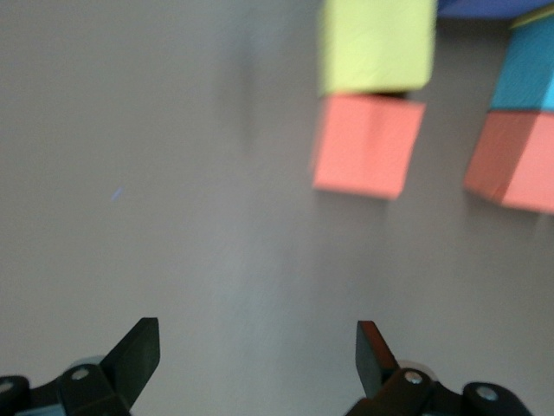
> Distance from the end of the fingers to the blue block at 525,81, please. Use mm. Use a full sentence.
The blue block at 525,81 is located 246 millimeters from the end effector's fingertips.
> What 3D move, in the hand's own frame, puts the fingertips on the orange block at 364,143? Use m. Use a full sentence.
In the end effector's own frame, reaching the orange block at 364,143 takes a move of 0.065 meters right, 0.101 meters up and 0.063 meters forward.
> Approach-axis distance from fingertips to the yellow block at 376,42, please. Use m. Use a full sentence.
Only counting the approach direction, the yellow block at 376,42 is forward of the fingertip plane by 0.056 meters.
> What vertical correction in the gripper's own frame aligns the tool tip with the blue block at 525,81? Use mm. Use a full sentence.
The gripper's vertical error to the blue block at 525,81, expressed in its own frame, is 146 millimeters up.
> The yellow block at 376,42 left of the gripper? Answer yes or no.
no
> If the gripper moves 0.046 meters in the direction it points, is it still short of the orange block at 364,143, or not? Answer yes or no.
yes
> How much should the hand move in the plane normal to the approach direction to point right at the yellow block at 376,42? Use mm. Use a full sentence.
In the gripper's own frame, pointing the fingers straight at the yellow block at 376,42 calls for a shift of 70 millimeters right and 162 millimeters up.
